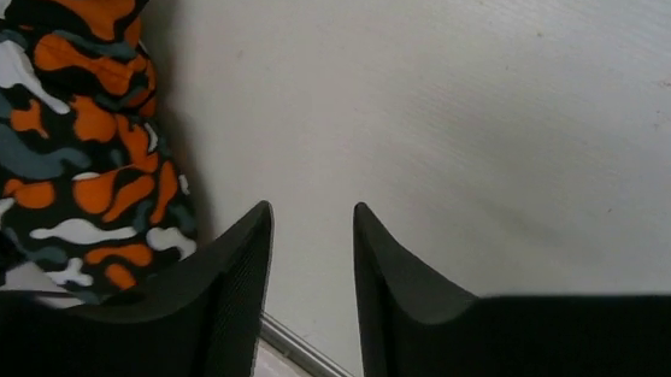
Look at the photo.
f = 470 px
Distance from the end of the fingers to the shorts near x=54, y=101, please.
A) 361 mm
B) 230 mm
B
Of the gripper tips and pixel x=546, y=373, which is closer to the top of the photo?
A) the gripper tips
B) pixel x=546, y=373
A
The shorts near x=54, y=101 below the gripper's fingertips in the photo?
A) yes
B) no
B
